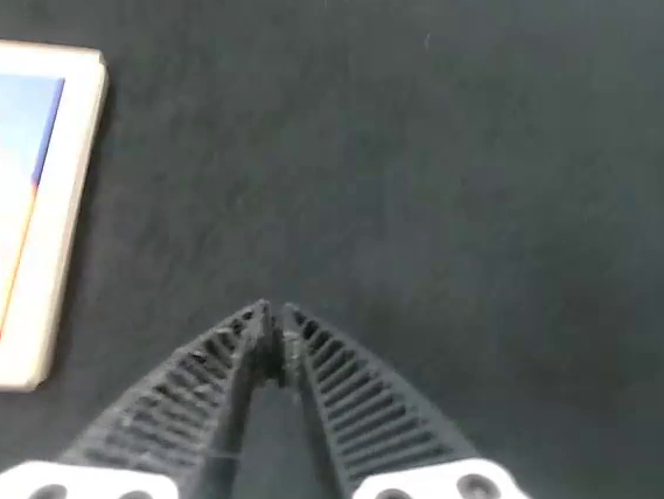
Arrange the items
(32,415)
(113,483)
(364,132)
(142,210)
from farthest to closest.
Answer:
(364,132) > (142,210) > (32,415) > (113,483)

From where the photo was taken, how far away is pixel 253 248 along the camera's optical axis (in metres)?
0.177

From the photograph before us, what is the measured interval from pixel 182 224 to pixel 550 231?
0.425ft

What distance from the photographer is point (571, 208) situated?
0.199 metres

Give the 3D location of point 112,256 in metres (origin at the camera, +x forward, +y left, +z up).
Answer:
(0.170, 0.071, -0.002)

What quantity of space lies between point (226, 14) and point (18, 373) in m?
0.151

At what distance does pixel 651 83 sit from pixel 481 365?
14.7 centimetres

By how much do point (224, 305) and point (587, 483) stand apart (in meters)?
0.123

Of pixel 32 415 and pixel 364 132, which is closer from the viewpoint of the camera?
pixel 32 415

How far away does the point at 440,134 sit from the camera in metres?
0.203

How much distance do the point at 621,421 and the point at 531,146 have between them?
0.100 metres

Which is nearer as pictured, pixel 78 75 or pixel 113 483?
pixel 113 483

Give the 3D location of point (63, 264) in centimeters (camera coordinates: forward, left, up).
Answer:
(16.3, 8.4, -0.5)

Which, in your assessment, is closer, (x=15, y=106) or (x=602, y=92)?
(x=15, y=106)

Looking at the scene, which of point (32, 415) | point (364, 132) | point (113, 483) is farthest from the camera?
point (364, 132)

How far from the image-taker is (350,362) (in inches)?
4.09

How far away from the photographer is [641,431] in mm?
173

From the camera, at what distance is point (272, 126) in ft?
0.638

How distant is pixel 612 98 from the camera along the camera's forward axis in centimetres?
22.1

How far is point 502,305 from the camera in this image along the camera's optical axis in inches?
7.14

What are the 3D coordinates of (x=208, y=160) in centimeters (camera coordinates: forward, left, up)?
(18.6, 4.4, 3.2)

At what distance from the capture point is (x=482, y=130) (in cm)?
20.6

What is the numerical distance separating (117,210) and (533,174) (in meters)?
0.151
